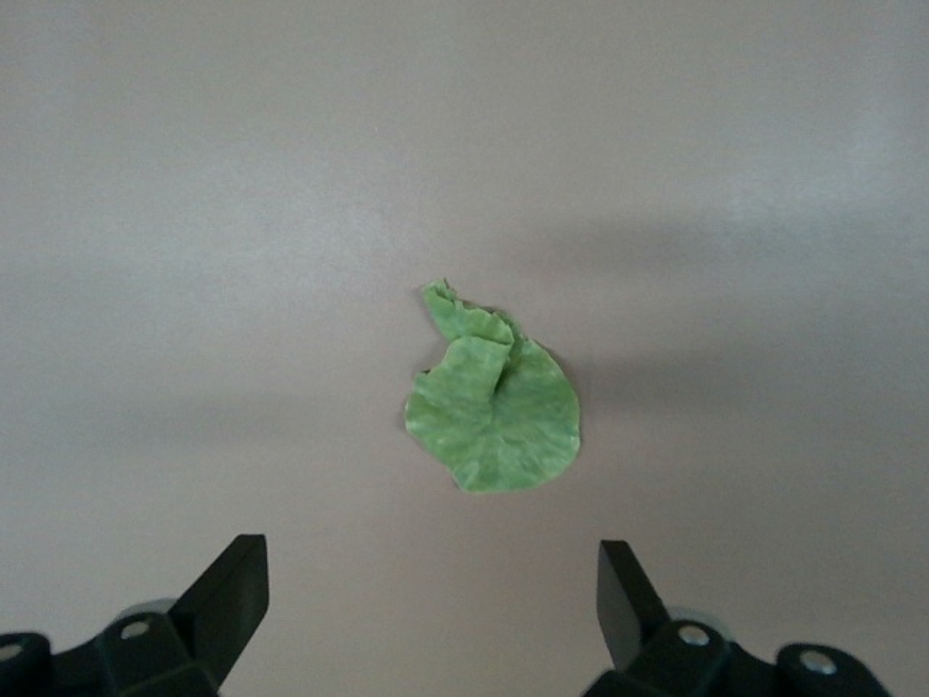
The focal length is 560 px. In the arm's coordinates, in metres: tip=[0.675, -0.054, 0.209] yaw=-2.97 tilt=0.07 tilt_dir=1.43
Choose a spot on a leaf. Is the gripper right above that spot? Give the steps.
Leaf: pixel (495, 410)
Going straight down, the gripper lands at: (460, 402)
Gap right in the picture ≈ 0.023 m
Gap up in the picture ≈ -0.007 m
Picture right, in the arm's axes = (cos(yaw), sin(yaw)) = (cos(-2.97), sin(-2.97)) = (-0.985, -0.171)
Picture up, in the arm's axes = (-sin(yaw), cos(yaw)) = (0.171, -0.985)
Move = gap right * picture right + gap up * picture up = 0.023 * (-0.985, -0.171) + (-0.007) * (0.171, -0.985) = (-0.024, 0.003) m
Target = tip + move = (0.675, -0.054) + (-0.024, 0.003) = (0.651, -0.051) m
Length of the move = sqrt((-0.024)^2 + 0.003^2) = 0.024 m
Lined up (within 0.02 m)? 0.024 >= 0.02, so no
